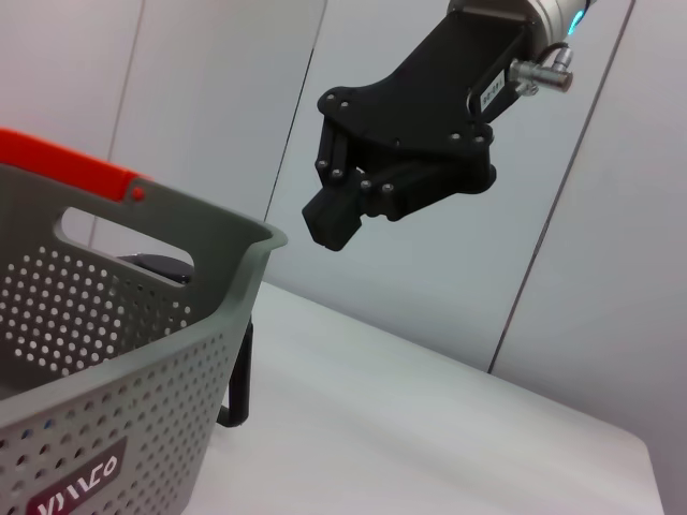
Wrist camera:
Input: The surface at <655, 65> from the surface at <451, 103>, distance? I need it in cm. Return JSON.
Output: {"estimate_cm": 58.7}
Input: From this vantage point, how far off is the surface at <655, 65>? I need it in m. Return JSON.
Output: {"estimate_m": 0.792}
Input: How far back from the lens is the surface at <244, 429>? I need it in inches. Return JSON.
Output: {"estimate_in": 21.3}
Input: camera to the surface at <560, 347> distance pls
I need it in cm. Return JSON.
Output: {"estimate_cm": 86.3}
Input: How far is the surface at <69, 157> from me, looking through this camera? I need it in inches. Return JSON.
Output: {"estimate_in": 18.0}
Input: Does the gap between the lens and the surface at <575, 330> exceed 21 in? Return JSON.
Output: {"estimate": true}
